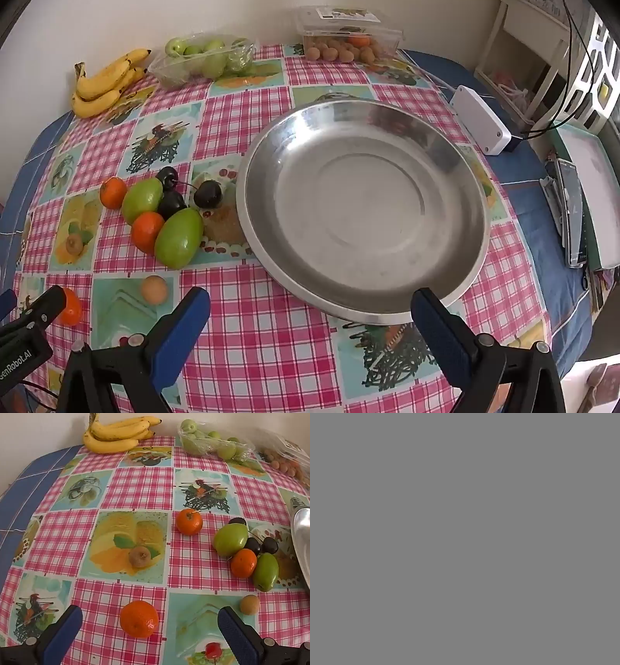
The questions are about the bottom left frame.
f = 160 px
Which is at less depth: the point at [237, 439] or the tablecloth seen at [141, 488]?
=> The tablecloth seen at [141, 488].
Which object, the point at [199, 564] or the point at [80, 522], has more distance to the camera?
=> The point at [80, 522].
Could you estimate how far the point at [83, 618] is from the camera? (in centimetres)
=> About 16.8 cm.
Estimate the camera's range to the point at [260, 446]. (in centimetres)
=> About 38.3 cm.
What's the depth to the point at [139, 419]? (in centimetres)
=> About 36.4 cm.
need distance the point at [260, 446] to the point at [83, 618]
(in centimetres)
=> About 62.4 cm.
